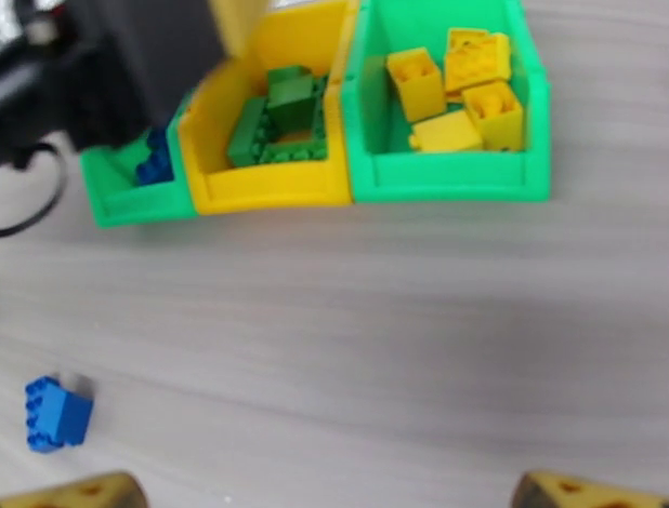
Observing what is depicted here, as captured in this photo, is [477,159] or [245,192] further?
[245,192]

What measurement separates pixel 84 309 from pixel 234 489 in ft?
0.74

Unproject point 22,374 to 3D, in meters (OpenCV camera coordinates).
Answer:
(-0.316, 0.116, 0.358)

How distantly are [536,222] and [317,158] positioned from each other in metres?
0.15

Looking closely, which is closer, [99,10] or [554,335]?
[99,10]

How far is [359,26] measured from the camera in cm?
28.9

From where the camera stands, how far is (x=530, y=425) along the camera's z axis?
209mm

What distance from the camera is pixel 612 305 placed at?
8.76 inches

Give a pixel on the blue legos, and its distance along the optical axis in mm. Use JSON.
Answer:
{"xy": [56, 416], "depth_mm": 278}

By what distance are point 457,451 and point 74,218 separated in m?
0.44

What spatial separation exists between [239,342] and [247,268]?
0.180ft

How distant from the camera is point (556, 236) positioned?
25.5 cm

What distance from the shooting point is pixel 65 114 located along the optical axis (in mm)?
132

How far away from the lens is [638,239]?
234mm

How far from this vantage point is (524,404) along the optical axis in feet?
0.71

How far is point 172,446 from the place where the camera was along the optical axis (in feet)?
0.89

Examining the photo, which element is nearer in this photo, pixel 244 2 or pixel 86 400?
pixel 244 2

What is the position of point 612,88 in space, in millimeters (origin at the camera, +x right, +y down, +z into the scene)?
(226, -139, 294)
